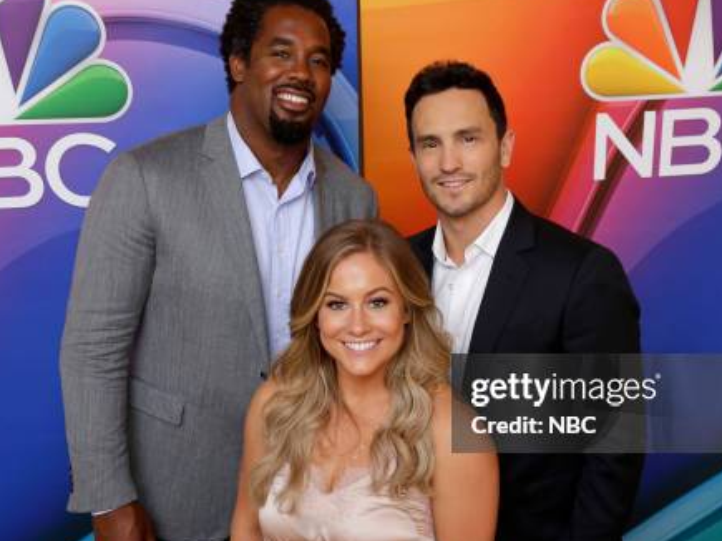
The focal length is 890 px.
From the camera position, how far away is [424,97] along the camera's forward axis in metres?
2.09

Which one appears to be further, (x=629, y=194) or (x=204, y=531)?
(x=629, y=194)

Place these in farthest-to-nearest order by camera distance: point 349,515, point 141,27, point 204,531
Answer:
point 141,27 → point 204,531 → point 349,515

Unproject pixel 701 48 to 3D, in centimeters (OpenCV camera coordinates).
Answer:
(105, -68, 278)

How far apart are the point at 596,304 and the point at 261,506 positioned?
81 centimetres

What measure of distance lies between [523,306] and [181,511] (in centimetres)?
95

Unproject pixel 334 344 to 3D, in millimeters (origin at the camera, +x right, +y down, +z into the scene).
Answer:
(-54, 150, 1807)

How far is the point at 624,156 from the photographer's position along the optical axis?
112 inches

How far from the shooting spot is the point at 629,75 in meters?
2.79

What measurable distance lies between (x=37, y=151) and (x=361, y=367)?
1.50 m

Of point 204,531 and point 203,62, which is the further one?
point 203,62

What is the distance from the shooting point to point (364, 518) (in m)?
1.75

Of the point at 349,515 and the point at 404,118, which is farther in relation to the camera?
the point at 404,118

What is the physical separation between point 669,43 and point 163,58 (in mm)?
1557

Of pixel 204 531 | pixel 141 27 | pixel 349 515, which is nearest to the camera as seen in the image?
pixel 349 515

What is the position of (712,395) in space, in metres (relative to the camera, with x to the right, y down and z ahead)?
(1.15, 0.41, 2.91)

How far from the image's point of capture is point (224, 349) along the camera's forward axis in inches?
80.9

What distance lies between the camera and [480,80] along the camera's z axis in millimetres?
2077

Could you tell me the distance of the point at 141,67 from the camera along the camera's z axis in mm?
2742

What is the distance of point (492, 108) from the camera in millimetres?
2083

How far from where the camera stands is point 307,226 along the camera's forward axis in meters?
2.20

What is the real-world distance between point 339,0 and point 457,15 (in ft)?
1.20

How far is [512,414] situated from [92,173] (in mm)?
1554
